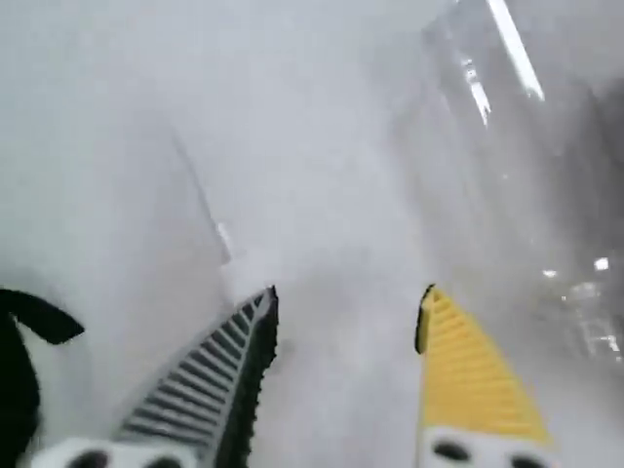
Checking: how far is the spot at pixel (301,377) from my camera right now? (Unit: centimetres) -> around 19.0cm
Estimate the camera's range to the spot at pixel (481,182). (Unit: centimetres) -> around 16.6cm
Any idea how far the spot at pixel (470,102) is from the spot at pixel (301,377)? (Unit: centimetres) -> around 13.1cm
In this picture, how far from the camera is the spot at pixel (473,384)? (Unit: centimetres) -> around 9.1cm
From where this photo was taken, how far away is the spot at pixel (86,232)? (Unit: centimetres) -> around 23.7cm
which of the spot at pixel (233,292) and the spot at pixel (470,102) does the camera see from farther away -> the spot at pixel (233,292)
